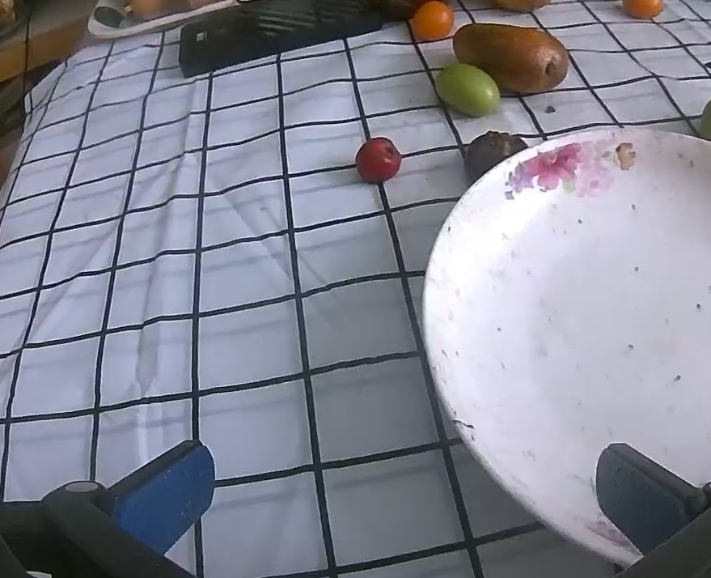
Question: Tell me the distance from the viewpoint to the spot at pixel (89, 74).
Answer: 42.0 centimeters

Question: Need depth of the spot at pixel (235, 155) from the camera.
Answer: 33.1 centimeters

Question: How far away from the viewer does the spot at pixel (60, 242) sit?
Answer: 30.7 centimeters

